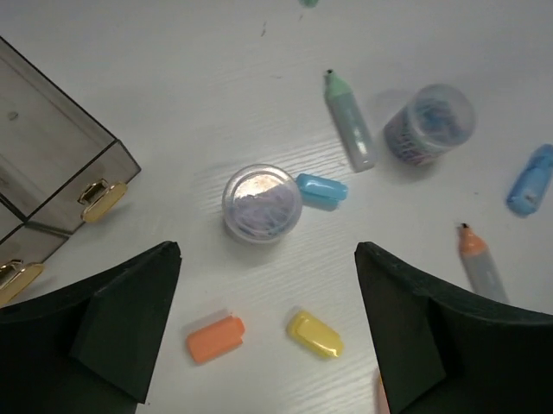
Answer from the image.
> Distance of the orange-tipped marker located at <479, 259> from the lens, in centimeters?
Looks like 31.5 cm.
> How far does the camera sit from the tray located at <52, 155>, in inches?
Maybe 11.1 in.
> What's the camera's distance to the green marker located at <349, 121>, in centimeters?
The green marker located at <349, 121> sits about 32.0 cm away.
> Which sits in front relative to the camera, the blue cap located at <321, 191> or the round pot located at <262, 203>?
the round pot
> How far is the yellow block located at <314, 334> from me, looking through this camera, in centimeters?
27.1 cm.
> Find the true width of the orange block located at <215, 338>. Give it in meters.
Somewhere near 0.025 m.
